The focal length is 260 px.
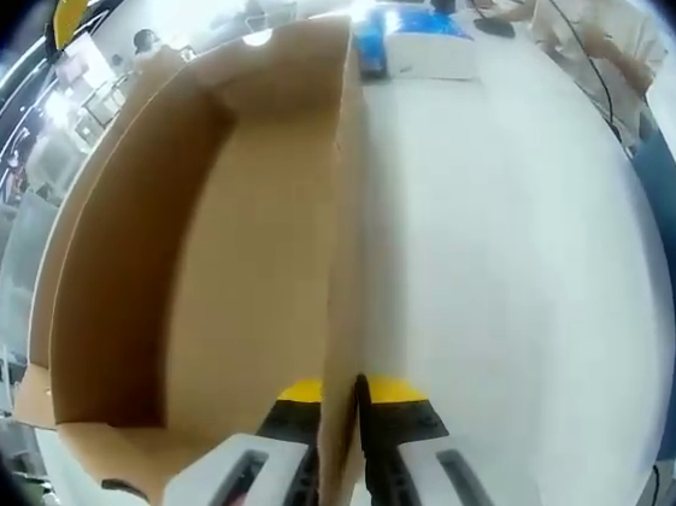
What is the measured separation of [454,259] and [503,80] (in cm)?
25.8

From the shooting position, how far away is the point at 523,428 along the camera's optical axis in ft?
0.289

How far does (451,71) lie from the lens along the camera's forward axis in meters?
0.201

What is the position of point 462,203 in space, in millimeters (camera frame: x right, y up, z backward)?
(81, 34, -151)

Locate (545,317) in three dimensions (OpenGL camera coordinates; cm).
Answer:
(12.3, -3.6, -11.1)

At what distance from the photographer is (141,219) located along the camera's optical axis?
0.452ft

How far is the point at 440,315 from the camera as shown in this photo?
127 millimetres

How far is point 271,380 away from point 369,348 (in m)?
0.056

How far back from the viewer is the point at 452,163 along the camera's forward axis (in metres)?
0.165

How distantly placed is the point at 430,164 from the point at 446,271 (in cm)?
8.1

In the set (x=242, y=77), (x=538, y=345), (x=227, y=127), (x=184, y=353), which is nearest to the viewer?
(x=538, y=345)

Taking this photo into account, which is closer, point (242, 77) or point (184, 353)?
point (184, 353)

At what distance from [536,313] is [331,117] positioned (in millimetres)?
210

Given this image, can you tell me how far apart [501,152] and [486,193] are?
2.00 inches

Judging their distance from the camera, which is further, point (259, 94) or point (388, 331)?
point (259, 94)

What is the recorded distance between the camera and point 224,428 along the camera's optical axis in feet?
0.373

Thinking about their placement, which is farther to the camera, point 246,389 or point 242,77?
point 242,77

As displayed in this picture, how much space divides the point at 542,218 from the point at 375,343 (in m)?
0.143

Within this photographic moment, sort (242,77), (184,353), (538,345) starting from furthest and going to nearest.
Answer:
(242,77)
(184,353)
(538,345)

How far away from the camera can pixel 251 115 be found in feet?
0.690

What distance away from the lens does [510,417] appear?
9.4 cm

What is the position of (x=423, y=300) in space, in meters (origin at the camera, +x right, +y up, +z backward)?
(0.047, -0.026, -0.132)

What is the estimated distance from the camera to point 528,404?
9.4 cm
